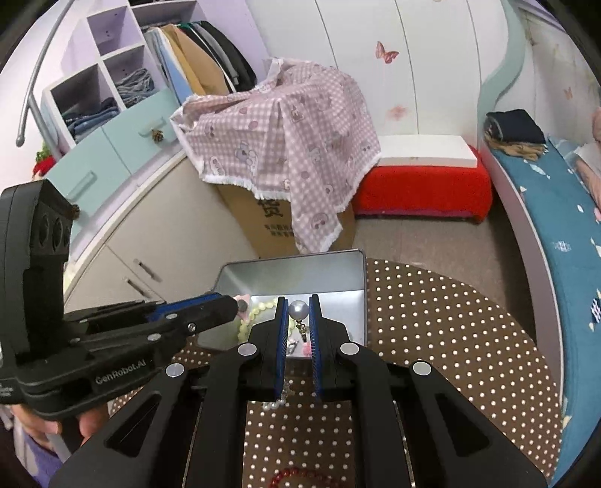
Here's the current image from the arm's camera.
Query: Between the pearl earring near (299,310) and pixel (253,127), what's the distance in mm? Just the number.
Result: 640
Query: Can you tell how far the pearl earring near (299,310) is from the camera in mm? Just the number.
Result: 116
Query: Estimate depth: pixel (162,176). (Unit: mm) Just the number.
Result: 705
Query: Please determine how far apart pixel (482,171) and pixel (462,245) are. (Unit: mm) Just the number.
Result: 395
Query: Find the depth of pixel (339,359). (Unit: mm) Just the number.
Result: 74
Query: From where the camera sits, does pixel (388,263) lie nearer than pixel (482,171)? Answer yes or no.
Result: Yes
